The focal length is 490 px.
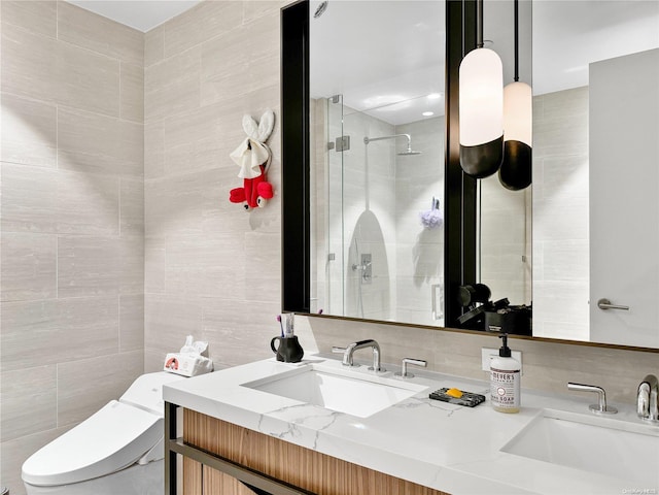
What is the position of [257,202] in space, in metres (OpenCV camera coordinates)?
(-0.28, -0.18, 1.92)

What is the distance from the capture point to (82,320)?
7.28ft

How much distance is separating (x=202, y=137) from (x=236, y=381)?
3.97 ft

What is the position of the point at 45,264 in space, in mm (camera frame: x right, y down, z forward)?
(-1220, 73, 2100)

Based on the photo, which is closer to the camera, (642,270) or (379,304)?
(642,270)

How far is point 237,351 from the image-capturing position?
6.65ft

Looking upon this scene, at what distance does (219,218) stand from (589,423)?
1.55 meters

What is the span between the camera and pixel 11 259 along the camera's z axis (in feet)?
6.57

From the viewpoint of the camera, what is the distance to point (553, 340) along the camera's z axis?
1228mm

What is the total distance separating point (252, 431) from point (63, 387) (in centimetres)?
140

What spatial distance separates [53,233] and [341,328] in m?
1.36

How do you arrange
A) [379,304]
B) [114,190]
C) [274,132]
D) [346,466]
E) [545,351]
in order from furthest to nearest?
[114,190] → [274,132] → [379,304] → [545,351] → [346,466]

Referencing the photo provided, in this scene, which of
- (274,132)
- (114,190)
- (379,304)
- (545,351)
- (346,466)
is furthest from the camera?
(114,190)

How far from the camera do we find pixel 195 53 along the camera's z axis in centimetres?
224

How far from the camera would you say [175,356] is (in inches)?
83.0

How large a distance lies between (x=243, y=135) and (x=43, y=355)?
4.16ft

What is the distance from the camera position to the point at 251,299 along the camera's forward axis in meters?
1.97

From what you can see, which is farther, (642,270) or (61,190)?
(61,190)

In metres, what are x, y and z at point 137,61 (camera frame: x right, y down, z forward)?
(-0.97, -0.94, 2.47)

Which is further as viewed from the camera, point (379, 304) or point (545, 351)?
point (379, 304)

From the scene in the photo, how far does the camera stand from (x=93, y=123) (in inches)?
89.9

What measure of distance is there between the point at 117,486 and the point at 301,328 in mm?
823

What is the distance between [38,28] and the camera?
2.10m
